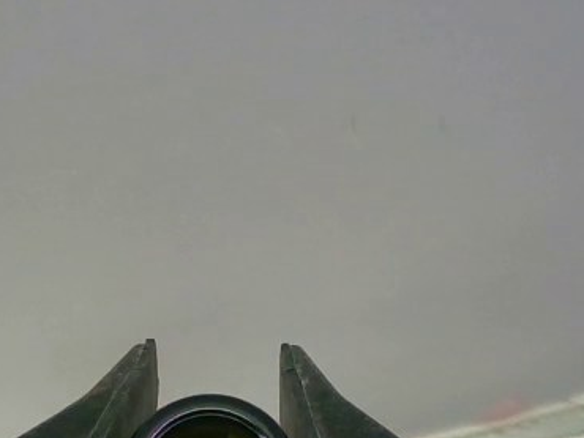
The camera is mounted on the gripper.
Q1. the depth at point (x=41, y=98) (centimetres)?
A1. about 19.2 centimetres

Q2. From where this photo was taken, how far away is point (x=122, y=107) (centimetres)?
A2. about 20.1 centimetres

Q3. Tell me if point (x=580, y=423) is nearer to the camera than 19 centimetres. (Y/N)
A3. N

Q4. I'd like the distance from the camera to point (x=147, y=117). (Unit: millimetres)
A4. about 206 millimetres

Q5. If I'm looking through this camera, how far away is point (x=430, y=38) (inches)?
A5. about 8.2 inches

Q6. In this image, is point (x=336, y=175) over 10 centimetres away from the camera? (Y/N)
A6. Y

